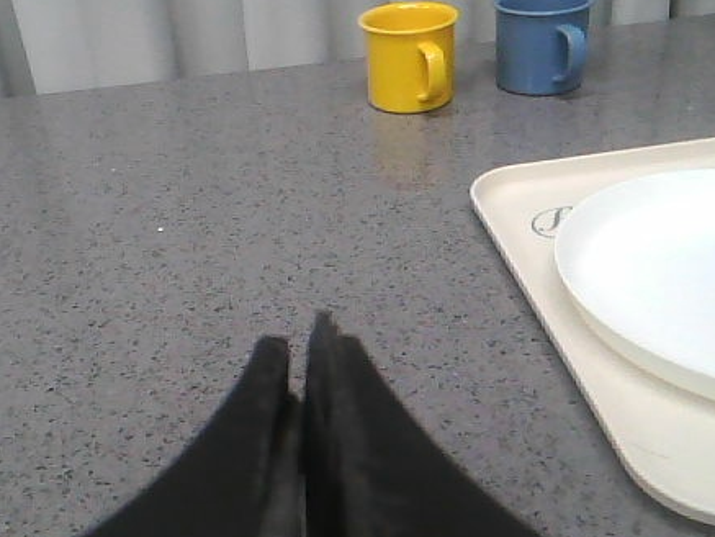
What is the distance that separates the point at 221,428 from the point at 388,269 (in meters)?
0.346

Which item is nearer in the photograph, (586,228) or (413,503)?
(413,503)

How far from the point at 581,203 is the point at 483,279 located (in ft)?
0.230

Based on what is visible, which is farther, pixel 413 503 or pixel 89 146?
pixel 89 146

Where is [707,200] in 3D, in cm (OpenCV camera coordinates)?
(19.4, -3.8, 46.0)

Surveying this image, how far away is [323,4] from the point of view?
28.05 inches

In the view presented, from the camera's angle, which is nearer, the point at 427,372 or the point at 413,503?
the point at 413,503

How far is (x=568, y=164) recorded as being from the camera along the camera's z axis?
0.506 m

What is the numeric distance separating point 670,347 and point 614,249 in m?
0.080

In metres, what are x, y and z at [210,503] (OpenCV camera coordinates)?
(-0.014, 0.022, 0.075)

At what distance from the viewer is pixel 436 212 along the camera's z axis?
1.604ft

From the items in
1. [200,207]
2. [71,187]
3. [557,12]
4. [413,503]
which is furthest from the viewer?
[557,12]

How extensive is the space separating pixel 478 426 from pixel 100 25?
20.92 inches

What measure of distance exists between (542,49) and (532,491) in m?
0.397

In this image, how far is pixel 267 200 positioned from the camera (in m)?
0.514

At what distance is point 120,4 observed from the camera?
2.248 ft

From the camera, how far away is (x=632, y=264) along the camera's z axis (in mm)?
424

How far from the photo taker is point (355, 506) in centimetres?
7.8

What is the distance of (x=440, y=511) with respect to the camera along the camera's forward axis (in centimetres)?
7.5

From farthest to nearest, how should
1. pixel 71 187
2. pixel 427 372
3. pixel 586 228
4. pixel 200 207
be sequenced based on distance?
1. pixel 71 187
2. pixel 200 207
3. pixel 586 228
4. pixel 427 372

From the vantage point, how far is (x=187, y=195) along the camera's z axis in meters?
0.528

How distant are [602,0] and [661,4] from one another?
5.4cm

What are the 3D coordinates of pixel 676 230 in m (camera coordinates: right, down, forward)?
(0.172, -0.021, 0.447)
